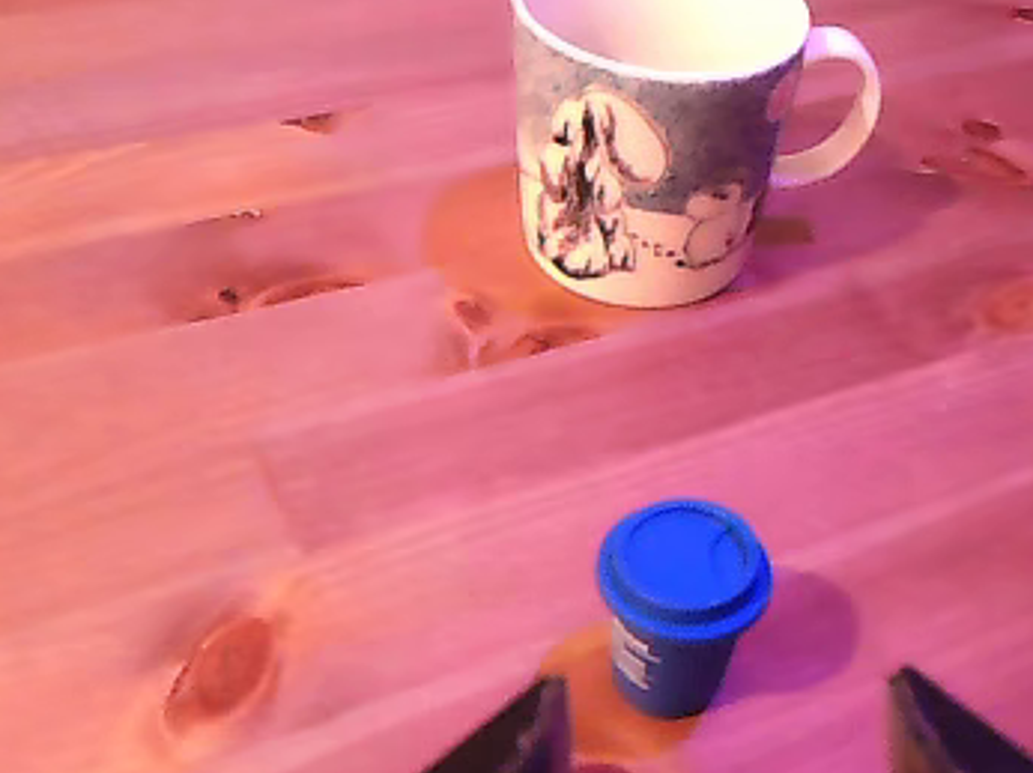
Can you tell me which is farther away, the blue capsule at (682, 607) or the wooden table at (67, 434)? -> wooden table
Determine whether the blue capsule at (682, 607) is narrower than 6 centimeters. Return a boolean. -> true
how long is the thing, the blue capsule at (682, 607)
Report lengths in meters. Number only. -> 0.049
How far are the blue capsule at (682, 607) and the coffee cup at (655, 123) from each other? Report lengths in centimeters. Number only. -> 14.4
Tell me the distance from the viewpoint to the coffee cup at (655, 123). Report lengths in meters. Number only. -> 0.354
